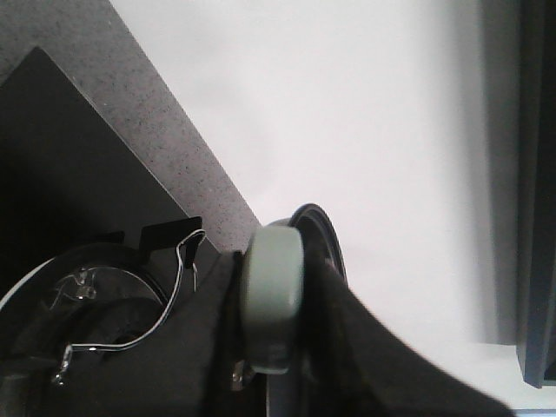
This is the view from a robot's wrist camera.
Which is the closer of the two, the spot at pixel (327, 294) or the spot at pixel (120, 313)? the spot at pixel (327, 294)
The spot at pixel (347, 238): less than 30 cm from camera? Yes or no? no
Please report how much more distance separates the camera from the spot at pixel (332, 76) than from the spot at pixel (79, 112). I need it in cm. 8.1 cm
